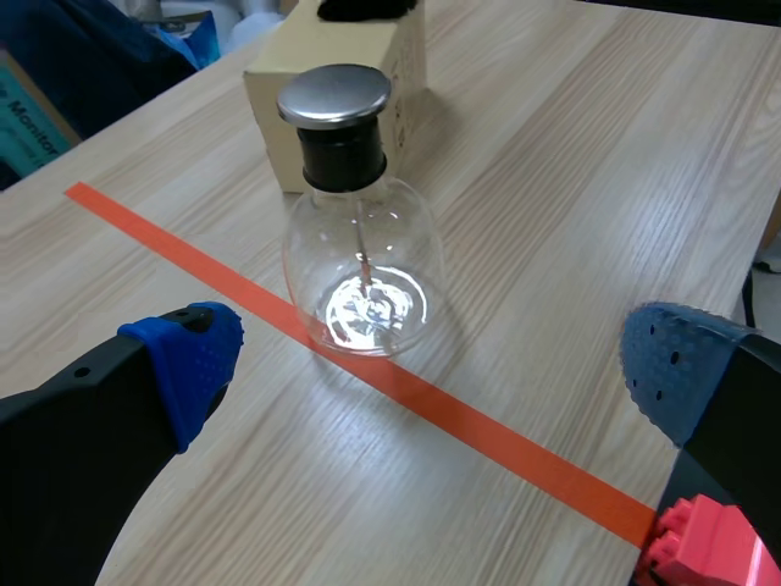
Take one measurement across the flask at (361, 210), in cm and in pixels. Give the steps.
Physical size: about 15.4 cm
Edges: (356, 65), (366, 354)
Apparent size = sqrt((366 - 356)^2 + (354 - 65)^2) = 289 px
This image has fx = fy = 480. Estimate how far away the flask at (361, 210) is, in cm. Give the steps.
Depth = focal length * physical size / apparent size = 480 * 15.4 / 289 = 25.6 cm
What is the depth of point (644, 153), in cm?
37.9
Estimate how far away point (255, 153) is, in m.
0.438
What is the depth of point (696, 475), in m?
0.233
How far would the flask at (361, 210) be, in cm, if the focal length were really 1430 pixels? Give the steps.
Depth = focal length * physical size / apparent size = 1430 * 15.4 / 289 = 76.2 cm
